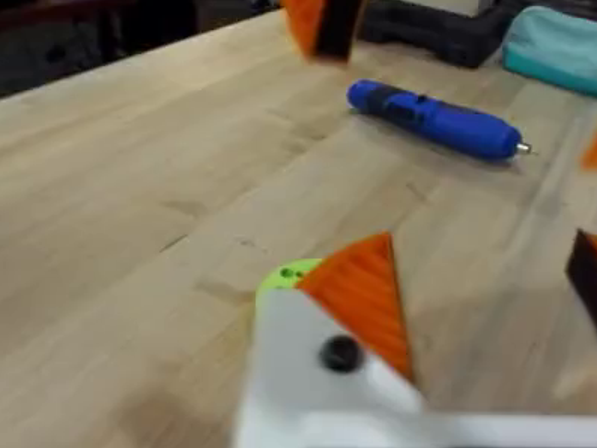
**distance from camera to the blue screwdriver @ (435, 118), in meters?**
Approx. 0.569m.

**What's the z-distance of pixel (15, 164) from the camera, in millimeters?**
Approx. 518mm.

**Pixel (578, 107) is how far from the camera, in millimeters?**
Approx. 692mm.

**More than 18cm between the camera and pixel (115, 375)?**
Yep.

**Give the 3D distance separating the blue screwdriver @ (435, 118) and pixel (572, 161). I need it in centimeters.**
Approx. 16.0cm.

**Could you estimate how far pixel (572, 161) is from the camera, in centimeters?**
Approx. 57.2cm.

